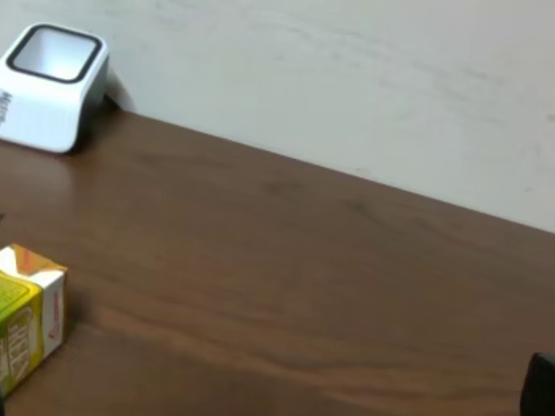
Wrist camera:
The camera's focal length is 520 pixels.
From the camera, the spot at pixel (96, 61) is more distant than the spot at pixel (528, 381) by 393 mm.
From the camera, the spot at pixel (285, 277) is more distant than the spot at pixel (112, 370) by 126 mm.
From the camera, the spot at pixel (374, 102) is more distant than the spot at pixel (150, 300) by 247 mm.
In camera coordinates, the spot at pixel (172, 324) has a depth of 333 mm.
